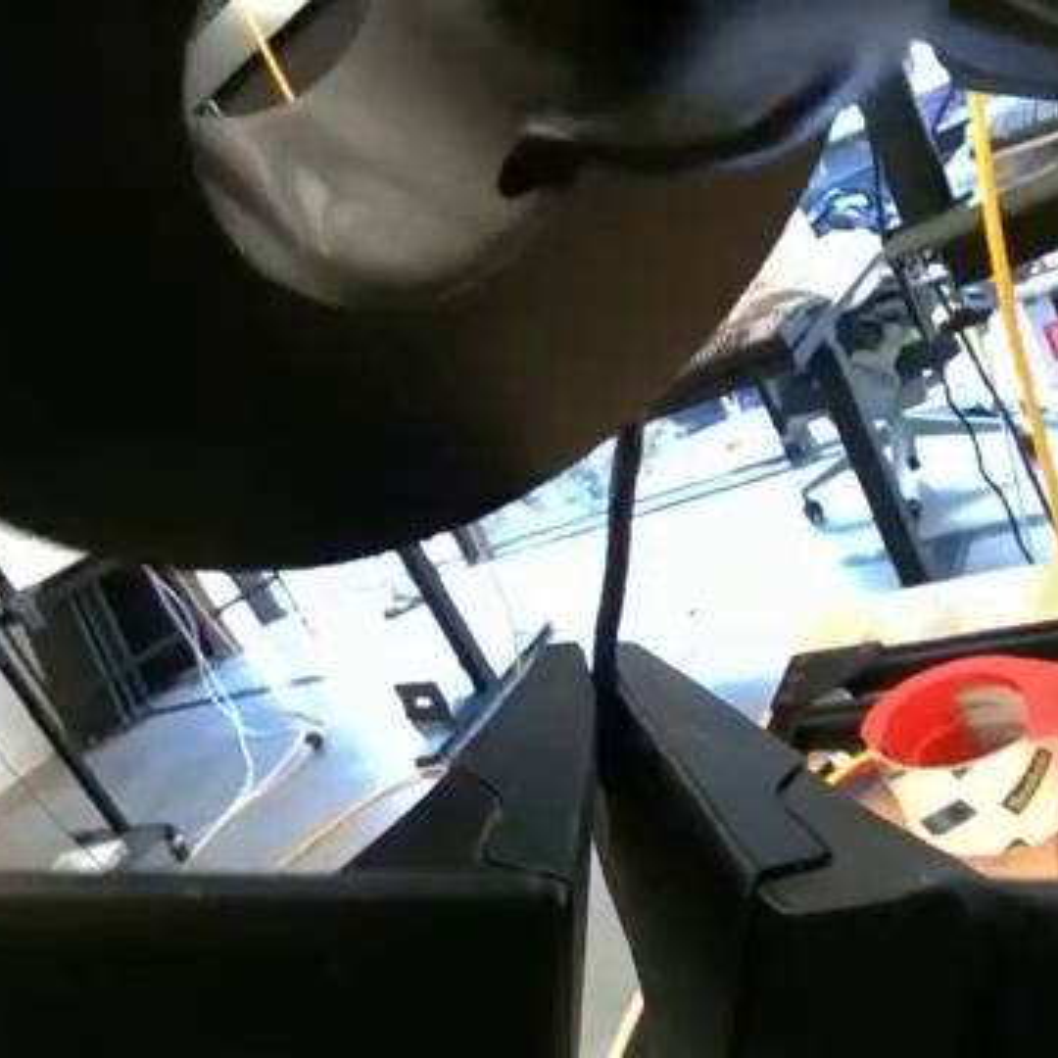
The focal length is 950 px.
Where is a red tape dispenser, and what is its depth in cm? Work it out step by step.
Position in the image: (1030, 747)
Opposite edges: (1024, 658), (1050, 836)
Apparent size = √((1050 - 1024)² + (836 - 658)²) = 180 px
Physical size ≈ 7.8 cm
Depth = focal length · physical size / apparent size = 950 · 7.8 / 180 = 41.2 cm
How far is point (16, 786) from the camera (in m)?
3.64
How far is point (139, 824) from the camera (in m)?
3.05
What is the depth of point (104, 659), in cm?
414.3
